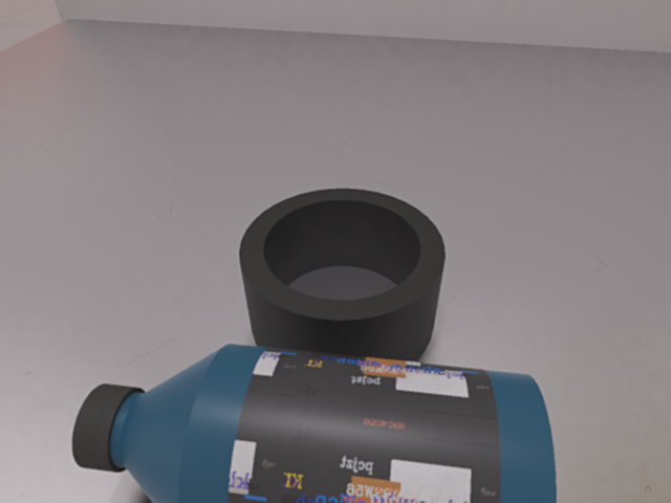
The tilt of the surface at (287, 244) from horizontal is 90°.
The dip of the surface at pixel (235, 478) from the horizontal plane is 46°.
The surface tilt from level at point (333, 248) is 90°.
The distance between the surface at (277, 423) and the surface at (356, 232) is 15.4 centimetres.
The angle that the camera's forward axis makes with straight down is 50°.
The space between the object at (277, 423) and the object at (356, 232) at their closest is 1.6 centimetres.
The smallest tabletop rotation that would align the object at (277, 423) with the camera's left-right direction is 8°.
